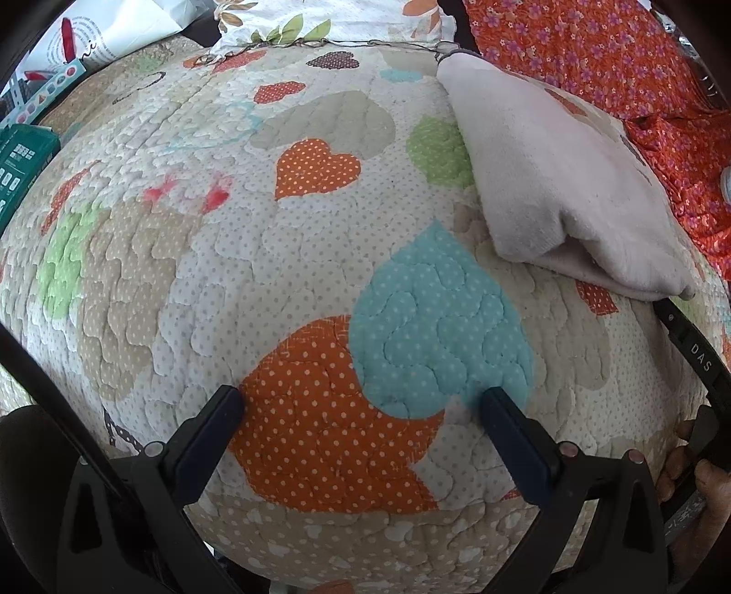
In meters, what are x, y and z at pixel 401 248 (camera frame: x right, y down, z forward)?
(0.019, -0.028, 0.132)

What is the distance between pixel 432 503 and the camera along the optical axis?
0.093 metres

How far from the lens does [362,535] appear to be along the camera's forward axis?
0.298ft

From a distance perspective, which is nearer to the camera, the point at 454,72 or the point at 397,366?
the point at 397,366

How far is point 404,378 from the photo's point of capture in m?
0.108

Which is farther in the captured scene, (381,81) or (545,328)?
(381,81)

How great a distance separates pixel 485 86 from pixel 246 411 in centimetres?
25.8

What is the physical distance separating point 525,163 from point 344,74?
265 millimetres

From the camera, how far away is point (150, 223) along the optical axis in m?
0.132

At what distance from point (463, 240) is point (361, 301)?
0.209ft

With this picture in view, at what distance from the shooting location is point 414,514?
0.092 meters

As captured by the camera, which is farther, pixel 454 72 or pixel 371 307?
pixel 454 72

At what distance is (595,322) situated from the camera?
0.396 feet

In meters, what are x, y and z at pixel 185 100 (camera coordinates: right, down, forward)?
(-0.213, -0.248, 0.220)

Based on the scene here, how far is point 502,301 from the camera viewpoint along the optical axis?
0.400ft

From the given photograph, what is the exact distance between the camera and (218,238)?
130 mm

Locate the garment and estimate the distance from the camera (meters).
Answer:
(561, 182), 0.096 meters

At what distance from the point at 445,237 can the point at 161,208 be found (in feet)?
0.566
